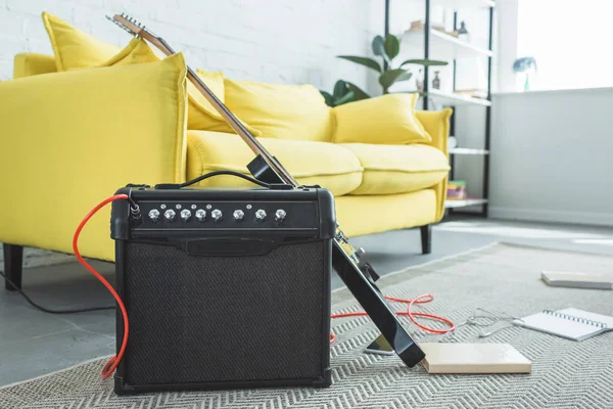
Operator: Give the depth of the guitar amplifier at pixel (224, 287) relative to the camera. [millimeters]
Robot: 1719 millimeters.
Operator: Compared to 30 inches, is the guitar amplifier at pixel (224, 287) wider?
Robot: No.
